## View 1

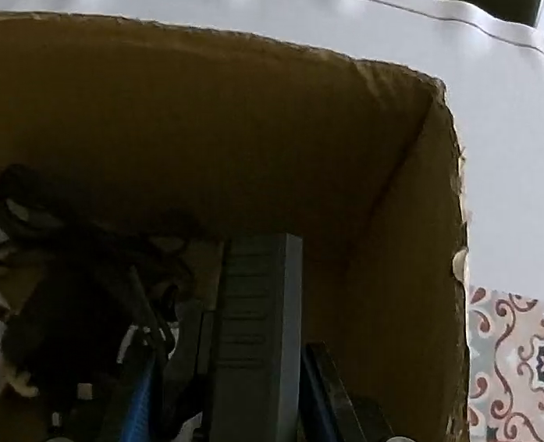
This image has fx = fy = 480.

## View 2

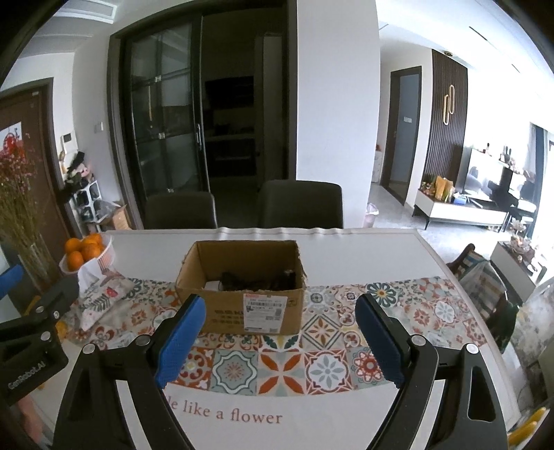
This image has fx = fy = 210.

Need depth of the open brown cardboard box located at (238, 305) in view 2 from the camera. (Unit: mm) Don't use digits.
three hundred sixty-three millimetres
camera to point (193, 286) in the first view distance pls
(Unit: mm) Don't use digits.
two hundred thirty-five millimetres
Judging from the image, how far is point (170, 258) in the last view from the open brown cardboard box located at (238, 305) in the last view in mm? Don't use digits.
four hundred fifteen millimetres
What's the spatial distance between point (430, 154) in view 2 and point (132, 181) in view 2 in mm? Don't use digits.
three thousand three hundred fifty-six millimetres
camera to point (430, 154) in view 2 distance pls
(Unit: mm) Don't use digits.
two thousand fifty-six millimetres
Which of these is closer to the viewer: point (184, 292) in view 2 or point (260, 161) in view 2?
point (184, 292) in view 2
